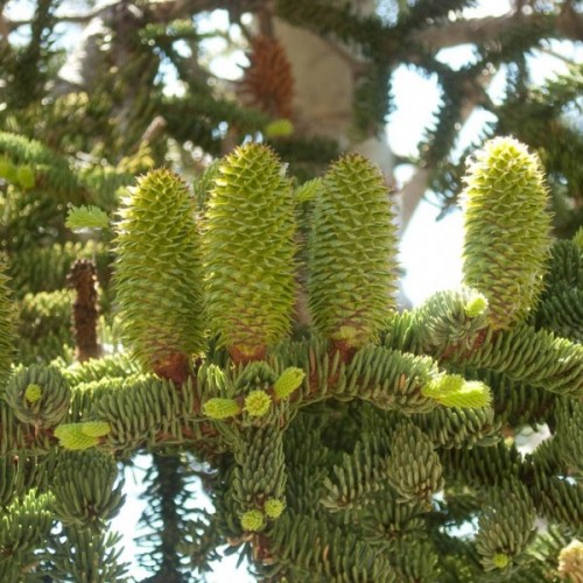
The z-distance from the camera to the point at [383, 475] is eighty-seven centimetres.
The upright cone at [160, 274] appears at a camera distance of eighty-five centimetres.
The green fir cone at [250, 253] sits eighty-three centimetres from the camera.
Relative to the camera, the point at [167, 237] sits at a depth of eighty-five centimetres.
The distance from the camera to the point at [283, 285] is eighty-four centimetres.
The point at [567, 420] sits eighty-nine centimetres from the camera.
